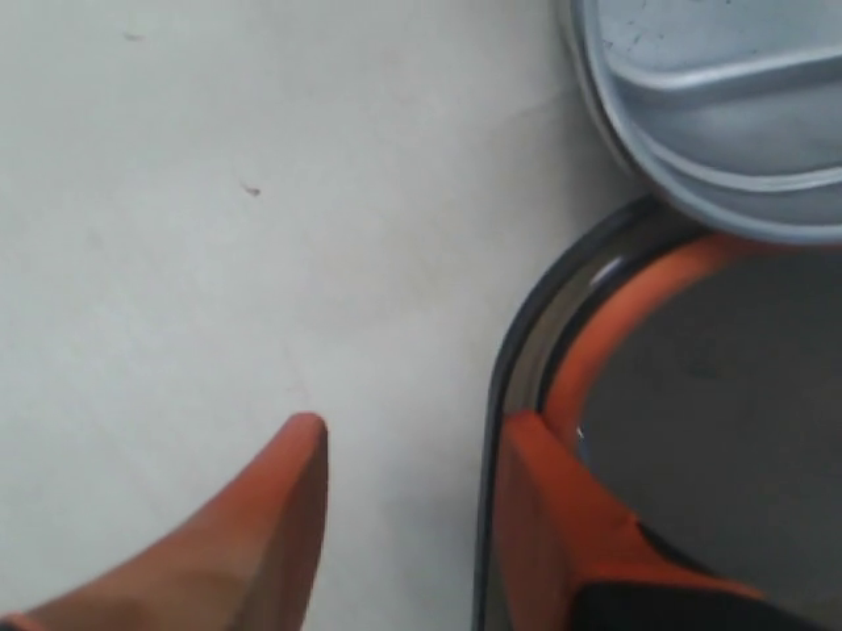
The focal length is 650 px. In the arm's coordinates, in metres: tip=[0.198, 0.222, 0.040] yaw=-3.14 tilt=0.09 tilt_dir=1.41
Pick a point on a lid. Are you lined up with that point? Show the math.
Lid: pixel (726, 69)
Where the gripper would land: (417, 326)
Error right in the image ≈ 0.058 m
Error up in the image ≈ 0.066 m
Image right, in the arm's axes = (cos(yaw), sin(yaw)) = (cos(-3.14), sin(-3.14)) = (-1.000, -0.002)
Image up, in the arm's axes = (-sin(yaw), cos(yaw)) = (0.002, -1.000)
Move = error right × image right + error up × image up = 0.058 × (-1.000, -0.002) + 0.066 × (0.002, -1.000) = (-0.058, -0.066) m
Goal = tip + move = (0.198, 0.222) + (-0.058, -0.066) = (0.140, 0.156) m
Distance to move = √((-0.058)² + (-0.066)²) = 0.088 m
Lined up (within 0.02 m)? 0.088 ≥ 0.02, so no
